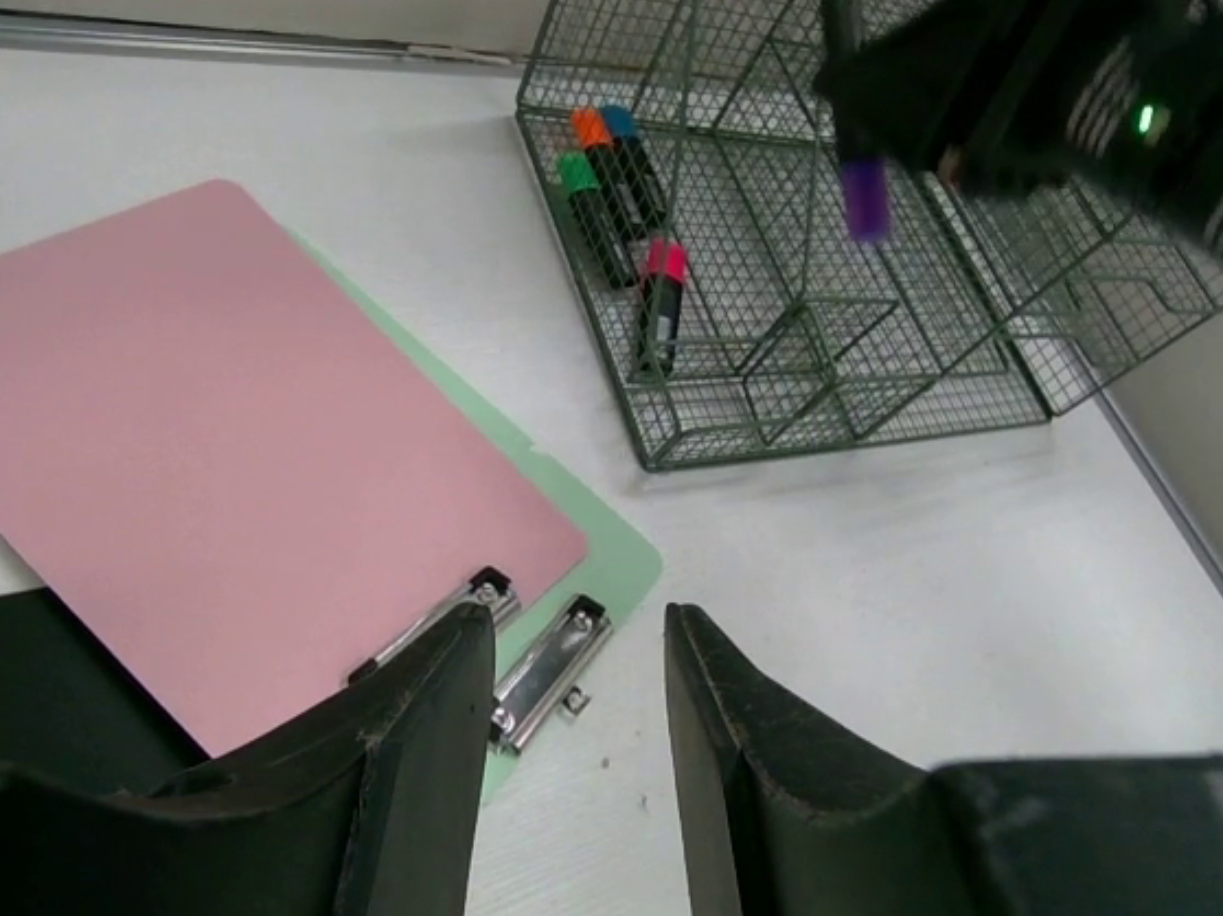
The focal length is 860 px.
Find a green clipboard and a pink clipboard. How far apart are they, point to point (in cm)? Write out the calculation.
Green clipboard: at (621, 566), depth ≈ 48.4 cm
Pink clipboard: at (150, 391), depth ≈ 42.0 cm
Difference in the image plane ≈ 25.0 cm
Depth difference = 48.4 - 42.0 = 6.4 cm
Total distance = √(difference in the image plane² + depth difference²) = √(25.0² + 6.4²) = 25.8 cm
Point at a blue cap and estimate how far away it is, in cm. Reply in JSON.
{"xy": [616, 117], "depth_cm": 62.3}
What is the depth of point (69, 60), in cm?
49.2
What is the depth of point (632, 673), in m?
0.458
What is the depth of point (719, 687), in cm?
10.1
